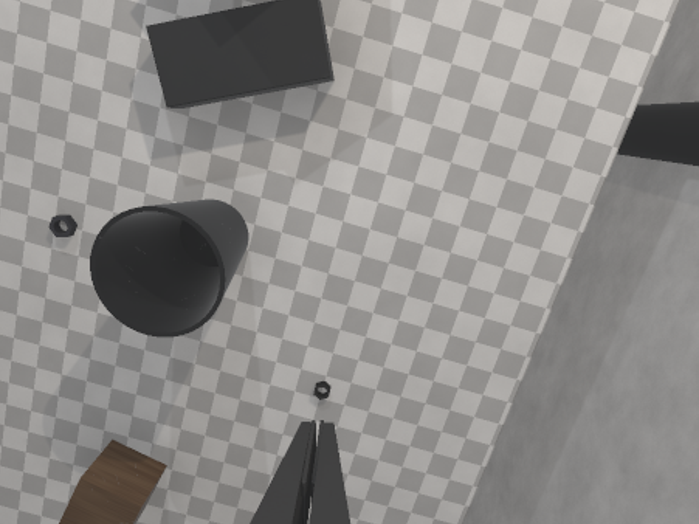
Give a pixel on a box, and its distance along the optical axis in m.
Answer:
[242,51], 0.351 m

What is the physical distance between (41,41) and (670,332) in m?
0.701

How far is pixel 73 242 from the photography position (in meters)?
0.424

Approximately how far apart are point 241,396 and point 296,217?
0.161 meters

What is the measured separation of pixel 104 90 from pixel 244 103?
0.102 meters

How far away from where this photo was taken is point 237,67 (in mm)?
353

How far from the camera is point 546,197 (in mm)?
395

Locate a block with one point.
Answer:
(112, 496)

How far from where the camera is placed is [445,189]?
397 mm

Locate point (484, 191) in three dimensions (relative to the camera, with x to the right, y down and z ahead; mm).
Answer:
(101, -52, 396)

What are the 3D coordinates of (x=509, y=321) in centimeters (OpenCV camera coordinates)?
(12.7, 4.8, 42.1)

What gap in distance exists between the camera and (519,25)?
0.366 m

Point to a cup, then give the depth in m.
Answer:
(168, 264), 0.388 m

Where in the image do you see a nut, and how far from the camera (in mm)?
(321,394), 443 mm

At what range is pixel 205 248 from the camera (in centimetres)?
41.5

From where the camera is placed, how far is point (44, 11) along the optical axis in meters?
0.381

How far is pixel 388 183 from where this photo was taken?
398 mm
